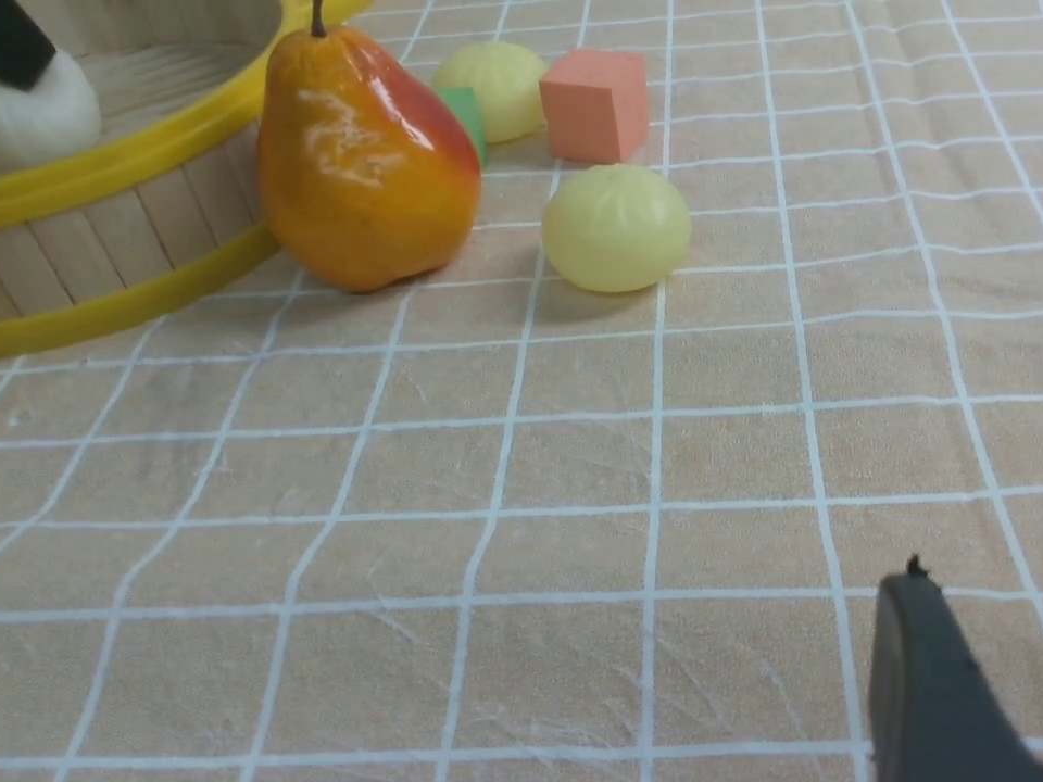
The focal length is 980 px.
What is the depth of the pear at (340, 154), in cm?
34.6
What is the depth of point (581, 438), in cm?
32.5
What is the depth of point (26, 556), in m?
0.313
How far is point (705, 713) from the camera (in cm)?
24.8
